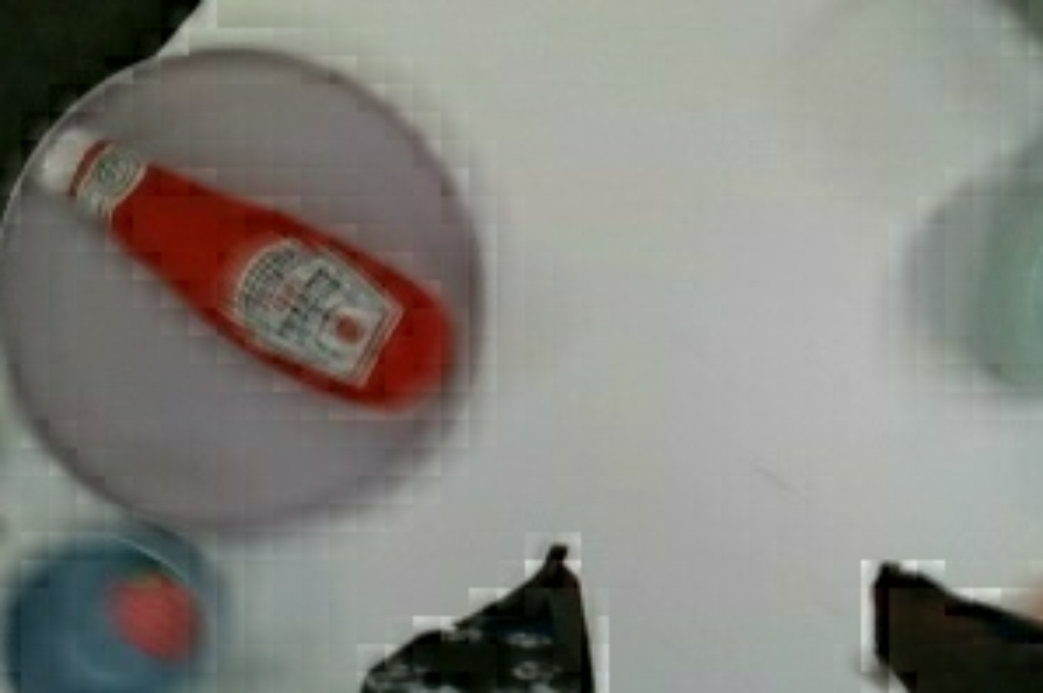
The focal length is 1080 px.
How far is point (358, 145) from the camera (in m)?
0.55
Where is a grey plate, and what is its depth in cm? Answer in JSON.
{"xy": [169, 418], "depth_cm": 55.2}
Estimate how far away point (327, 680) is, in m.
0.57
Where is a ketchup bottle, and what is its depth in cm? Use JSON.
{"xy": [316, 306], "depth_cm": 51.5}
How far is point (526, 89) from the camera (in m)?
0.57
